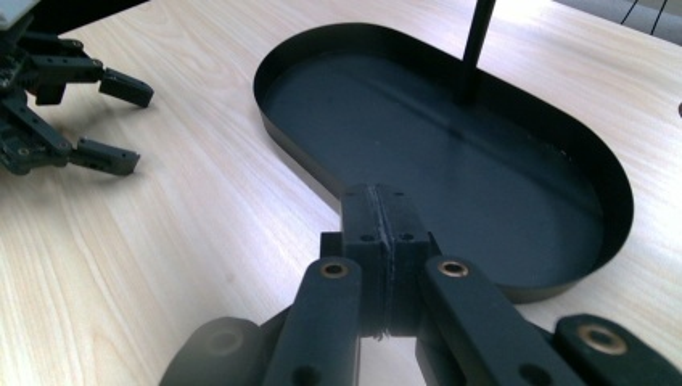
From where the picture was taken, point <438, 322> is about 66 millimeters away.
The camera is separated from point <436, 134> by 281 millimeters.
From where the picture was taken, point <586, 47> is about 342 millimeters away.
Relative to the camera, point <526, 79> sits at a depth of 320 millimeters.
